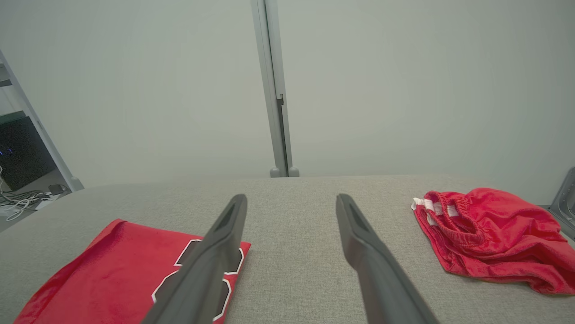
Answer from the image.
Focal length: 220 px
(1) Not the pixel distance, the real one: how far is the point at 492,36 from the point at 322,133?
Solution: Estimated: 20.5 in.
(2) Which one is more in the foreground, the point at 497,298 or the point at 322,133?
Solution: Pretty sure it's the point at 497,298.
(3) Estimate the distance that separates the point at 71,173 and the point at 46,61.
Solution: About 19.2 in, straight-line.
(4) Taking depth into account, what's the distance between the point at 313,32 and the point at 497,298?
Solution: They're about 27.2 in apart.
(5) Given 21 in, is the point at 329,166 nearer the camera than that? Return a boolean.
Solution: False
